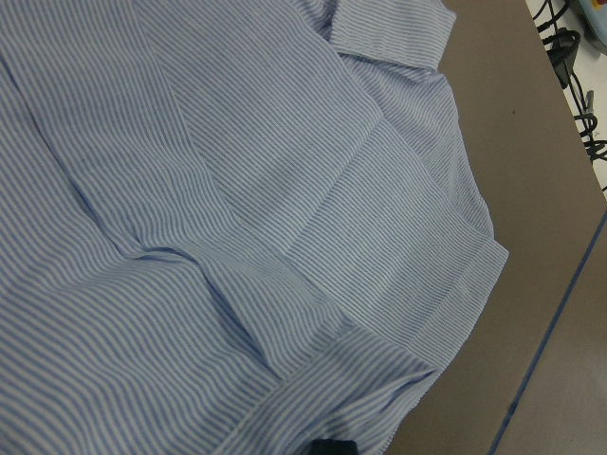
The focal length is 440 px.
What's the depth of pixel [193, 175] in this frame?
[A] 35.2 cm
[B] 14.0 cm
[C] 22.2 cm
C
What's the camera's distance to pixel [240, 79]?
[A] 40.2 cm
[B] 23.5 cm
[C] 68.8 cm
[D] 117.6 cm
B
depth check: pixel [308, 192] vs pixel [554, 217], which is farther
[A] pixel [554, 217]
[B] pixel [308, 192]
A
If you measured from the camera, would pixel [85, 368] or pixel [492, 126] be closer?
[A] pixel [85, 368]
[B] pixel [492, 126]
A
